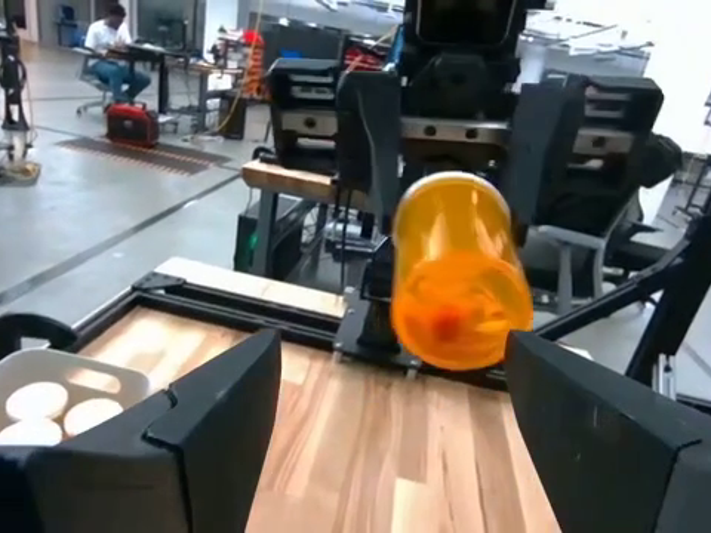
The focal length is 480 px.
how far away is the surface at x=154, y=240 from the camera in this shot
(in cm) Estimated at 298.7 cm.
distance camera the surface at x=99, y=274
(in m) The surface at x=99, y=274 sits about 2.484 m away.
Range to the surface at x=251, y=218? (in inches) Roughly 83.3 in from the viewpoint.
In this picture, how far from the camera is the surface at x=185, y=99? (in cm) Around 558.7 cm.
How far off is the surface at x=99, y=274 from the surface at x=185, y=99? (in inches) 147.2 in
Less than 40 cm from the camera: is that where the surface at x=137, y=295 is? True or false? False
